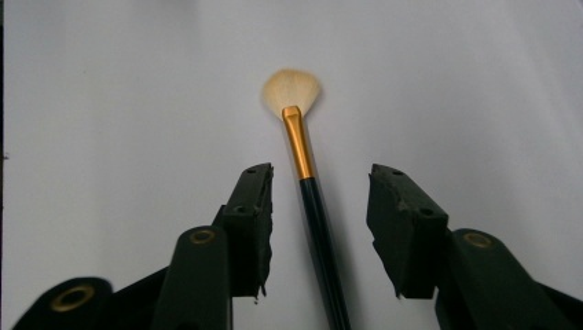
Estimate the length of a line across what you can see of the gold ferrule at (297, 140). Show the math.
Physical span: about 3.3 cm
Opposite edges: (289, 108), (308, 177)
Span in the image = sqrt((308 - 289)^2 + (177 - 108)^2) = 72 px
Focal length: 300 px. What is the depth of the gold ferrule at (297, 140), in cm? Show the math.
Depth = focal length * physical span / span in the image = 300 * 3.3 / 72 = 13.8 cm
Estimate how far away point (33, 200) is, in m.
0.145
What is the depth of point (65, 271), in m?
0.135
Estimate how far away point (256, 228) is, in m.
0.070
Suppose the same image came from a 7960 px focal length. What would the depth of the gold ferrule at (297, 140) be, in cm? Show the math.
Depth = focal length * physical span / span in the image = 7960 * 3.3 / 72 = 364.8 cm
